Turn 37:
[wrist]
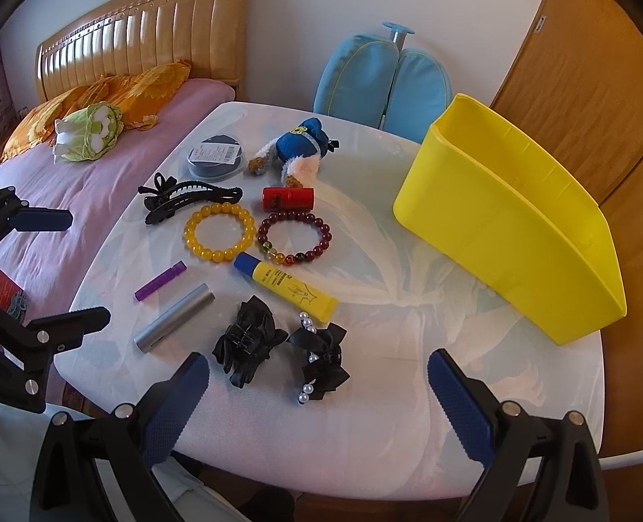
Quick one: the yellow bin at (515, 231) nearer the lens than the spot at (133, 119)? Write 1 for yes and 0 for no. 1
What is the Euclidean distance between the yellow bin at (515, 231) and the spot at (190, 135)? From the yellow bin at (515, 231) to the spot at (190, 135) it is 44.4 centimetres.
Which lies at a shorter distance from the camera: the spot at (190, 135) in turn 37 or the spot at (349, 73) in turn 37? Between the spot at (190, 135) in turn 37 and the spot at (349, 73) in turn 37, the one closer to the camera is the spot at (190, 135) in turn 37.
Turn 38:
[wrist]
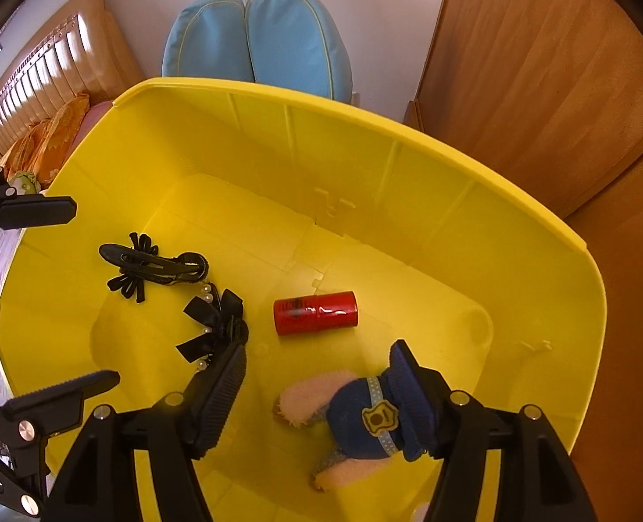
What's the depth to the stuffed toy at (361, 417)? The estimated depth of the stuffed toy at (361, 417) from the camera is 12.5 centimetres.
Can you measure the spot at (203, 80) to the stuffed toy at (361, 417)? Measured point to point, the spot at (203, 80) and the stuffed toy at (361, 417) are 21.6 centimetres apart.
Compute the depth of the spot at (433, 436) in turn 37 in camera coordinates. The camera is separated from the spot at (433, 436) in turn 37 by 18.6 centimetres.
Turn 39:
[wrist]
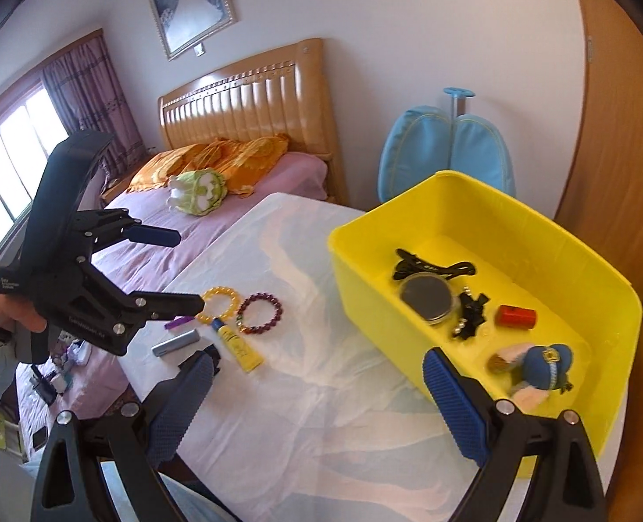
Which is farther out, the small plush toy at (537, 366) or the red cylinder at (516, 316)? Of the small plush toy at (537, 366) and the red cylinder at (516, 316), the one farther from the camera is the red cylinder.
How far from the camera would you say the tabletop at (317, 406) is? Seen from the camera, the tabletop at (317, 406) lies at a depth of 26.7 centimetres.
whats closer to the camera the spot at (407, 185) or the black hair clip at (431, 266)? Of the spot at (407, 185) and the black hair clip at (431, 266), the shallower in depth is the black hair clip at (431, 266).
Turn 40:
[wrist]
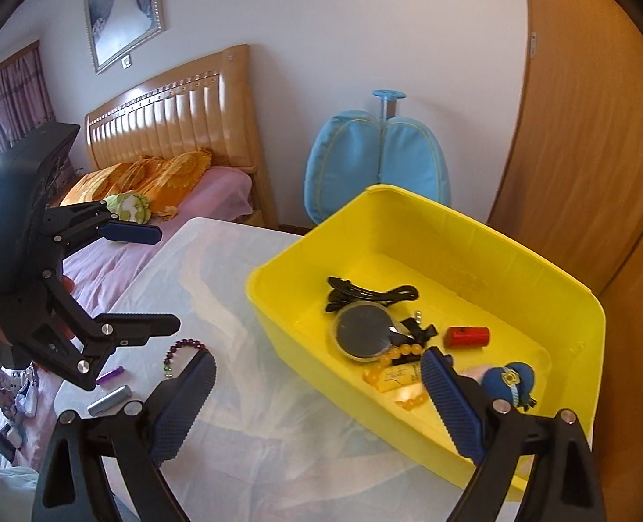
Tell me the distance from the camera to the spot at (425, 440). In camera coordinates, the spot at (425, 440) has a depth of 13.1 centimetres.
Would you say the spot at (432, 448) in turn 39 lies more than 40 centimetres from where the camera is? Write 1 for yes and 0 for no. 0
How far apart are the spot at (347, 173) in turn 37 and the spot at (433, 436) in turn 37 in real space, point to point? The direct distance between the spot at (347, 173) in turn 37 and the spot at (433, 436) in turn 37 works out to 31.7 centimetres.
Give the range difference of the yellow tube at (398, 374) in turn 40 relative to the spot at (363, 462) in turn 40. The distance from the camera to the yellow tube at (398, 374) in turn 40 minus the distance to the spot at (363, 462) in turn 40 comes out to 4.6 centimetres.
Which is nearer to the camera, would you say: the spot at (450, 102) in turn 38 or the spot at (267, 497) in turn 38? Depth-wise, of the spot at (450, 102) in turn 38 and the spot at (267, 497) in turn 38, the nearer is the spot at (267, 497) in turn 38.
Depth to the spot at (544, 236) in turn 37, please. Relative to the camera, the spot at (544, 236) in turn 37 sits at a depth of 19.0 centimetres.
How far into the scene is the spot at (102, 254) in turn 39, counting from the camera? The range from the camera to the spot at (102, 254) in turn 39 is 112.5 centimetres.
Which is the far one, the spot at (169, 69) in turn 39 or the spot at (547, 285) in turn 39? Comparing how far the spot at (169, 69) in turn 39 and the spot at (547, 285) in turn 39 are from the camera, the farther is the spot at (169, 69) in turn 39.
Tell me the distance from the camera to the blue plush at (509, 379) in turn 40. From the lens, the blue plush at (509, 379) in turn 40 is about 20.2 centimetres away.
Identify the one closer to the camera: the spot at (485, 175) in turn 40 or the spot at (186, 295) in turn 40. From the camera's viewpoint, the closer of the spot at (485, 175) in turn 40 and the spot at (186, 295) in turn 40 is the spot at (186, 295) in turn 40.
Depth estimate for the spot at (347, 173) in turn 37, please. From the lens, the spot at (347, 173) in turn 37 is about 33.8 centimetres away.
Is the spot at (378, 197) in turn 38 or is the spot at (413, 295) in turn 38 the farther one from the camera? Out of the spot at (378, 197) in turn 38 and the spot at (413, 295) in turn 38, the one further from the camera is the spot at (413, 295) in turn 38.
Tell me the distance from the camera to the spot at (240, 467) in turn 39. In camera coordinates, the spot at (240, 467) in turn 39 has a depth of 22.3 centimetres.
